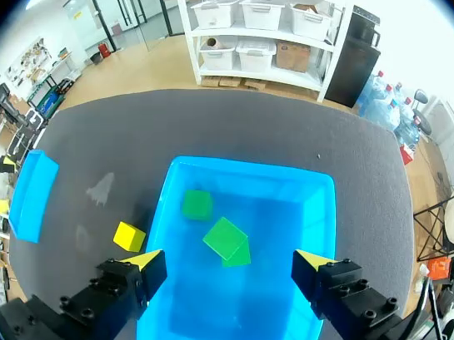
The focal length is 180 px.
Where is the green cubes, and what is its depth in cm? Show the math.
Location: (226, 240)
Edge pixels: (218, 255), (244, 232)
Size in the image = sqrt((244 - 218)**2 + (255 - 232)**2) = 35 px
Actual size ~ 3.0 cm
Distance from the camera = focal length * actual size / size in the image = 180 * 3.0 / 35 = 15.4 cm
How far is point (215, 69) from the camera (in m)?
1.217
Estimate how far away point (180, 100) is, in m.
0.312
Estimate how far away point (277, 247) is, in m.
0.201
